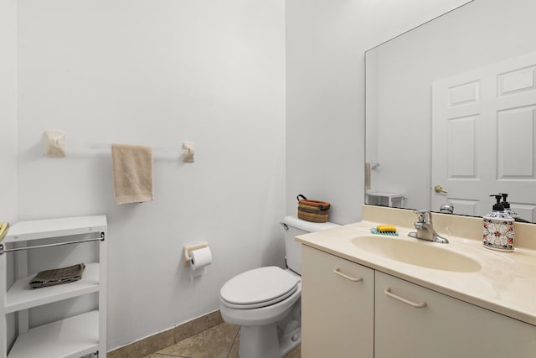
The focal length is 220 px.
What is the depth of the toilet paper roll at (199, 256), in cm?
136.2
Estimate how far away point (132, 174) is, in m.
1.15
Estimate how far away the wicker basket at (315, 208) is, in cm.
146.2
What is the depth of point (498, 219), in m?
0.79
